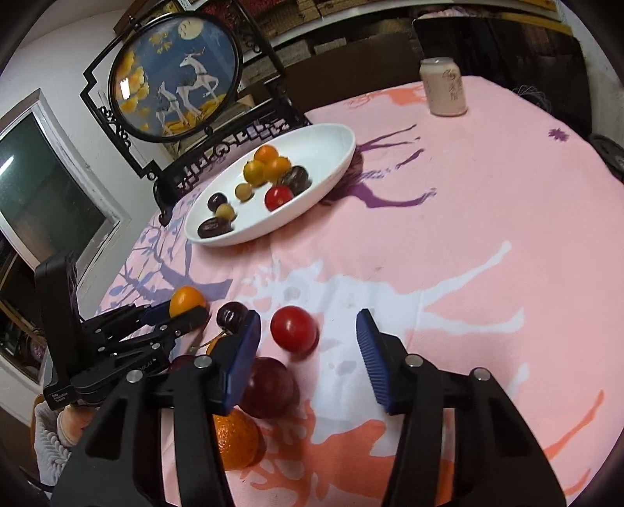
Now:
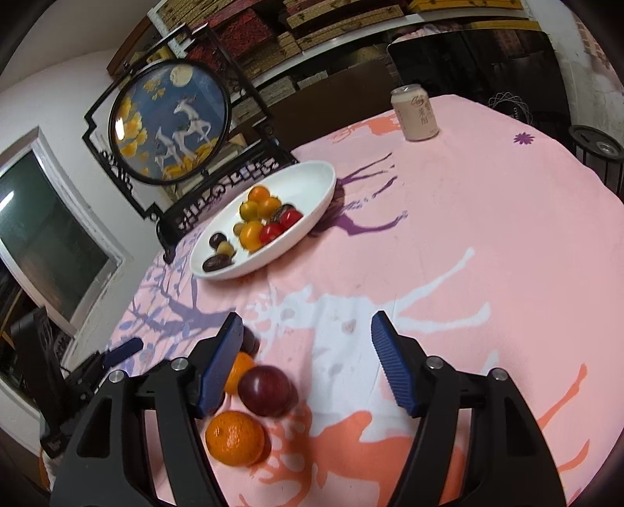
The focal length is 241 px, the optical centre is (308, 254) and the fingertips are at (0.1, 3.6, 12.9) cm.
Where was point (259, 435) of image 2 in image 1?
[253, 438]
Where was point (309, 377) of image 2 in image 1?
[315, 373]
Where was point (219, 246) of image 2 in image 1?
[218, 208]
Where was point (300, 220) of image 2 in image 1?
[311, 186]
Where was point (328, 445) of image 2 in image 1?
[333, 455]
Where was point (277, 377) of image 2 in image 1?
[279, 372]
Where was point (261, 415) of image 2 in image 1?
[255, 414]
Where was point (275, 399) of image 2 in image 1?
[274, 398]
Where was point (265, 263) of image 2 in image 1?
[269, 230]
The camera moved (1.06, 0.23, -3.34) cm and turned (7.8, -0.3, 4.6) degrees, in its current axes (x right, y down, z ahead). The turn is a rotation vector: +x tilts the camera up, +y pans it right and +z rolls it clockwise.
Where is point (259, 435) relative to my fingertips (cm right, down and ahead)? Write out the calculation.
In image 1: (253, 438)
Lens distortion: significant, but it mostly cancels in the depth
Corrected for the turn = (253, 438) rotated by (-7.8, 0.3, -4.6) degrees = (266, 501)
Shift in y = 501 - 435 = 66 px
Pixels from centre = 501 - 254 = 247 px
Depth = (focal length * move down - pixels from centre * move ahead) / shift = (241 * 0.23 - 247 * (-3.34)) / 66 = (55.43 - (-824.98)) / 66 = 880.41 / 66 = 13.3 cm
Right of the camera ≈ -3.5 cm
Down from the camera ≈ 12.9 cm
Offset = (right, down, depth) - fingertips = (-3.5, 12.9, 13.3) - (0.1, 3.6, 12.9) = (-3.6, 9.3, 0.4) cm
Between the fingers? no
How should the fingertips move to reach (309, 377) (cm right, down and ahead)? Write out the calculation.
In image 1: (315, 373)
Lens distortion: small
Corrected for the turn = (315, 373) rotated by (-7.8, 0.3, -4.6) degrees = (329, 416)
Shift in y = 416 - 377 = 39 px
Pixels from centre = 416 - 254 = 162 px
Depth = (focal length * move down - pixels from centre * move ahead) / shift = (241 * 0.23 - 162 * (-3.34)) / 39 = (55.43 - (-541.08)) / 39 = 596.51 / 39 = 15.3 cm
Right of the camera ≈ 0.1 cm
Down from the camera ≈ 8.6 cm
Offset = (right, down, depth) - fingertips = (0.1, 8.6, 15.3) - (0.1, 3.6, 12.9) = (0.0, 5.0, 2.4) cm
Between the fingers? no
